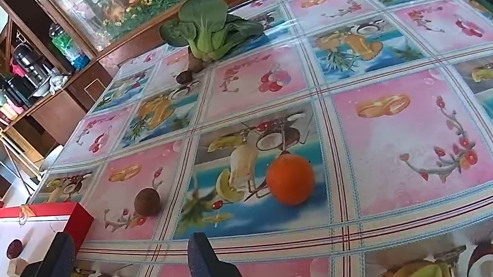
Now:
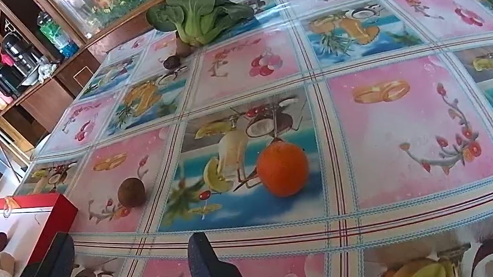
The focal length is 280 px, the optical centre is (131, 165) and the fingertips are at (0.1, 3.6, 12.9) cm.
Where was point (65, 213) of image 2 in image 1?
[81, 222]
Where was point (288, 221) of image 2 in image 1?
[295, 228]
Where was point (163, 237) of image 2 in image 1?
[178, 243]
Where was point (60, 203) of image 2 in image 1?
[76, 212]
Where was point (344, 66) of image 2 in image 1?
[349, 82]
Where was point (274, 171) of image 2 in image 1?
[282, 181]
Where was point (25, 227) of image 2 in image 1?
[40, 234]
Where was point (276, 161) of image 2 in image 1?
[284, 172]
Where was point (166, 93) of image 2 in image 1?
[179, 108]
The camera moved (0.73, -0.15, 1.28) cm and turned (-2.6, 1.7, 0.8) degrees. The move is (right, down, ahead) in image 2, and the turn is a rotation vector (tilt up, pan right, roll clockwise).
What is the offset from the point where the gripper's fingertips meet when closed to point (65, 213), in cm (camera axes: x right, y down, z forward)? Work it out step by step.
Same point in image 1: (81, 222)
Lens distortion: small
Without the rotation = (81, 222) rotated by (2.6, -1.7, -0.8) degrees = (74, 210)
Parallax in x = 74 - 65 = 9 px, too small to triangulate
Estimated depth ~ 28.5 cm
Right of the camera ~ -6.9 cm
Down from the camera ~ 5.1 cm
Offset = (right, down, depth) - fingertips = (-6.9, 5.1, 28.5) - (0.1, 3.6, 12.9) = (-7.0, 1.5, 15.6) cm
Is that point where the fingertips would close? no
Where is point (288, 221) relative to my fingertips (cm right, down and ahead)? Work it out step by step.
Same point in image 1: (295, 228)
Lens distortion: too large to triangulate
Estimated depth ~ 14.4 cm
Right of the camera ~ 9.3 cm
Down from the camera ~ 3.3 cm
Offset = (right, down, depth) - fingertips = (9.3, 3.3, 14.4) - (0.1, 3.6, 12.9) = (9.2, -0.3, 1.5) cm
Is that point where the fingertips would close? no
